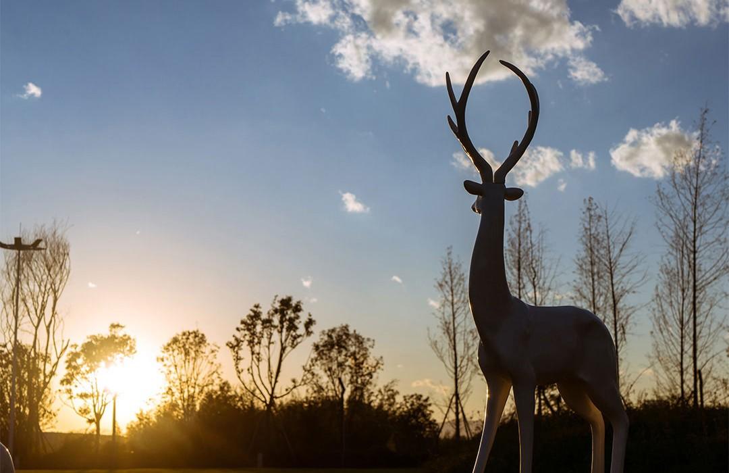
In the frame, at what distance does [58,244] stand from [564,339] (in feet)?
81.7

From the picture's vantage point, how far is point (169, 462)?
997 inches

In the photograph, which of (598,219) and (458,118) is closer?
(458,118)

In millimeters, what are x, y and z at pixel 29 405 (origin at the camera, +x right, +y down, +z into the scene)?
(-12362, 6237, 26719)

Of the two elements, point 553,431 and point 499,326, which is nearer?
point 499,326

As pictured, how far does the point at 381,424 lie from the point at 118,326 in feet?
37.3

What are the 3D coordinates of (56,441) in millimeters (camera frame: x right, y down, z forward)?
(-12037, 8003, 28297)

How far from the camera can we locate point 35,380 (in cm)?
2733

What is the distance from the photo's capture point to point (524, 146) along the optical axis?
609 centimetres

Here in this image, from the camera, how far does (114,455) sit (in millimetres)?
24922

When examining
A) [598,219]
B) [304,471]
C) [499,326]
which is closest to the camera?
[499,326]

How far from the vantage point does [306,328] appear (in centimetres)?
2695

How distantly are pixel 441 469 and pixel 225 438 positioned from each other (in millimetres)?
14501

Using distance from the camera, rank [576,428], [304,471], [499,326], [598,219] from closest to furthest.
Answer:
[499,326]
[576,428]
[598,219]
[304,471]

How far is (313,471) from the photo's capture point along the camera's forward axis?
2156 centimetres

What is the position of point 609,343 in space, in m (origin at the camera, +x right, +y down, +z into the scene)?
(2.14, 0.93, 6.31)

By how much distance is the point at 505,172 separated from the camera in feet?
19.5

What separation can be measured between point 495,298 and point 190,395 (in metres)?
26.6

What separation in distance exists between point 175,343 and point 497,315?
26.6 metres

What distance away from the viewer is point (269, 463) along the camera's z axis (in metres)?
25.2

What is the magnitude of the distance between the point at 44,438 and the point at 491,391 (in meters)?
25.7

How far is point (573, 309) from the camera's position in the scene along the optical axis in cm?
624
